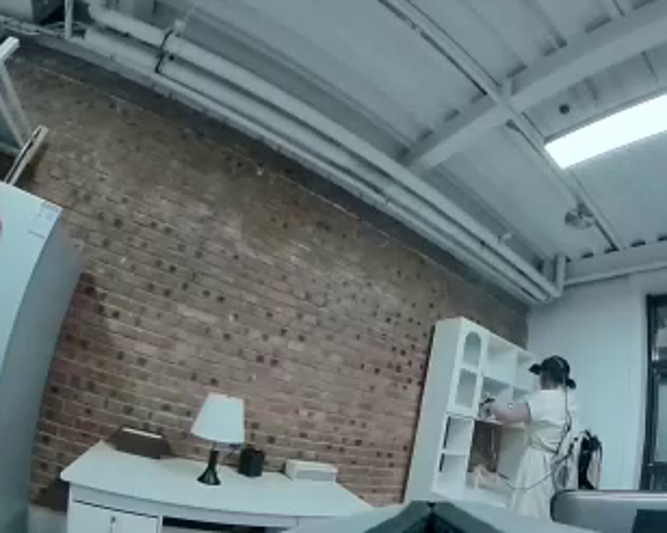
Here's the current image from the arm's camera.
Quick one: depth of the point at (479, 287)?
2.71 m
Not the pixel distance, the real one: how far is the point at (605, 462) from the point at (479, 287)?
1.86 m
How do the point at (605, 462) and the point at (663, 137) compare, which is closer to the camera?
the point at (663, 137)
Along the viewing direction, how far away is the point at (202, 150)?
1.96 m
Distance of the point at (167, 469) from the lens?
1.23 m
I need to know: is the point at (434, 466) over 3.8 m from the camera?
no
